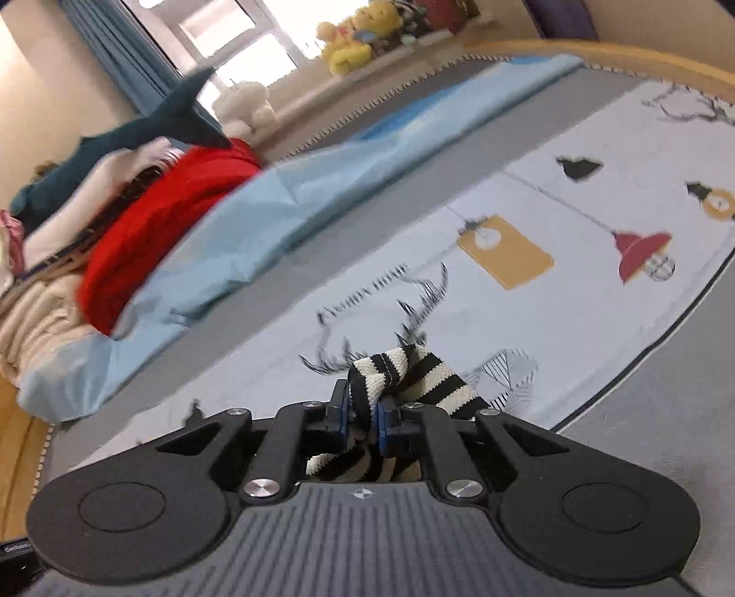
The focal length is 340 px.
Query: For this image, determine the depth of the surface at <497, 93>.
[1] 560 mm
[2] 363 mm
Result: 1
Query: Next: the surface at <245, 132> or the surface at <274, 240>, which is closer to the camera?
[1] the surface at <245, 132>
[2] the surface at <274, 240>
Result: 2
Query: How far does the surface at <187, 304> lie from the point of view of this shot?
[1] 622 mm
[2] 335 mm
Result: 1
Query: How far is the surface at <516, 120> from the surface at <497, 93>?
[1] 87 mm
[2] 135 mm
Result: 2
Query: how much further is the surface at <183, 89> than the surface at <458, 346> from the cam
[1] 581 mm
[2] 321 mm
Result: 2
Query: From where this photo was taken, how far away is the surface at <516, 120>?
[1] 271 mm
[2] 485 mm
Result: 2
